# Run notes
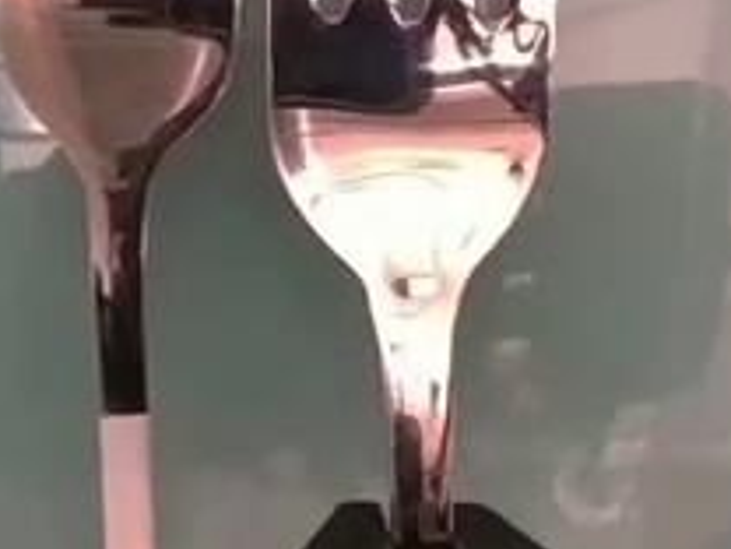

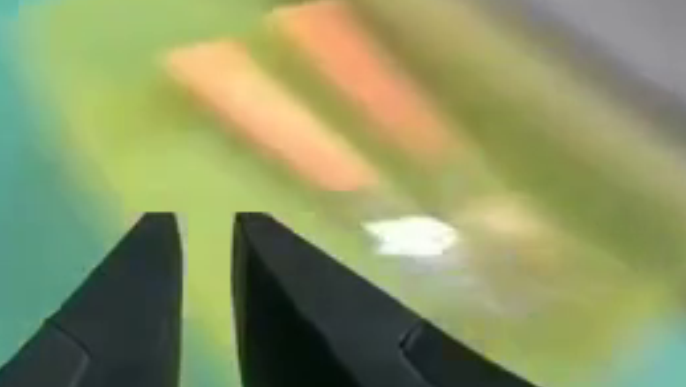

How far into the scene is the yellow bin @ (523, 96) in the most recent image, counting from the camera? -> about 16.2 inches
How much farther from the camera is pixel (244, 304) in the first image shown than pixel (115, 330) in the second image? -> 1.7 inches
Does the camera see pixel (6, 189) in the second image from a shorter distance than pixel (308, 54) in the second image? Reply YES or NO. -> YES
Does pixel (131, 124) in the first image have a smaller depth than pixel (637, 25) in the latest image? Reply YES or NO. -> YES
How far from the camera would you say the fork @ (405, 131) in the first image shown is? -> about 3.9 inches
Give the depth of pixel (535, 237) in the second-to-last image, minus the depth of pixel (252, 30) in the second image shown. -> -13.6 inches
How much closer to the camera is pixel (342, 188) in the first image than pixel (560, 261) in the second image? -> 12.0 inches
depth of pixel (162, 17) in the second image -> about 16.2 inches
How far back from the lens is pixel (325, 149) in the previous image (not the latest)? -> about 3.9 inches
